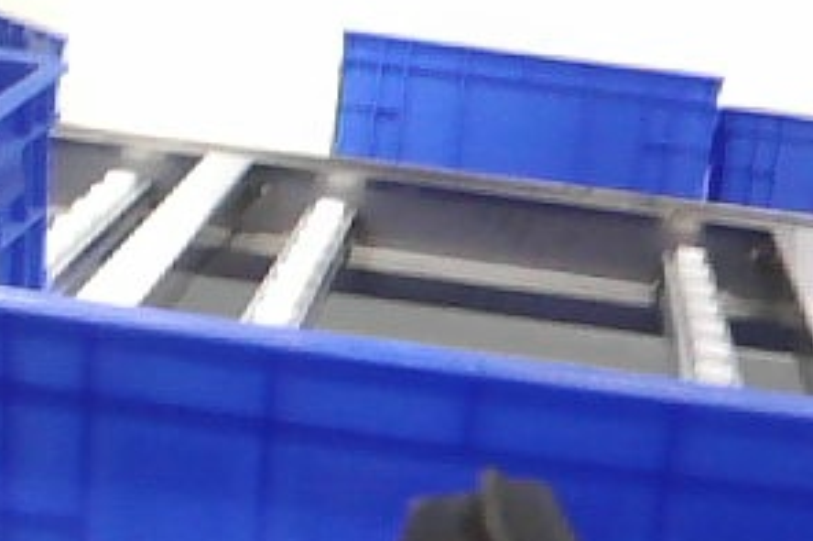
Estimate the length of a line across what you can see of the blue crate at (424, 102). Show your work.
Real size ≈ 33.4 cm
Opposite edges: (341, 93), (709, 139)
Size in the image = √((709 − 341)² + (139 − 93)²) = 371 px
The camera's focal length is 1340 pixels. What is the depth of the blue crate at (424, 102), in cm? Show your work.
Depth = focal length × real size / size in the image = 1340 × 33.4 / 371 = 120.6 cm
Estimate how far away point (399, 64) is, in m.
1.212
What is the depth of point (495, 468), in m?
0.449
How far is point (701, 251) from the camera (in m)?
0.976
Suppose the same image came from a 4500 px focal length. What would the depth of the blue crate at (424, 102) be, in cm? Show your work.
Depth = focal length × real size / size in the image = 4500 × 33.4 / 371 = 405.1 cm
